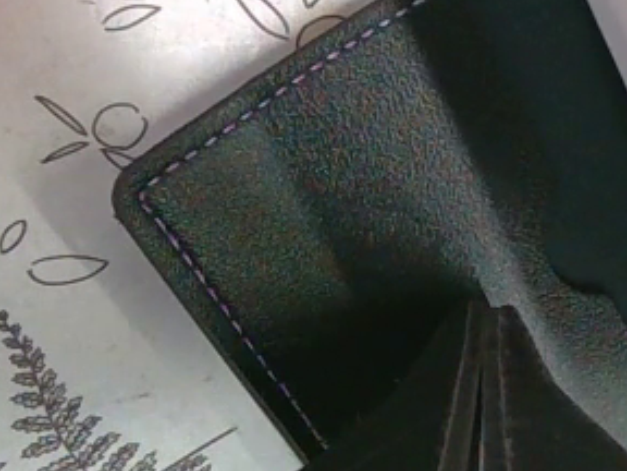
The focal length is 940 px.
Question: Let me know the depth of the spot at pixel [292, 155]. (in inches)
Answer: roughly 5.4 inches

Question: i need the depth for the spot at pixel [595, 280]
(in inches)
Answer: roughly 6.0 inches

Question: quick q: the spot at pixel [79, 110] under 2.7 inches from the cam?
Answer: no

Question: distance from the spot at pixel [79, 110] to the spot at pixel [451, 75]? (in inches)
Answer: roughly 2.1 inches

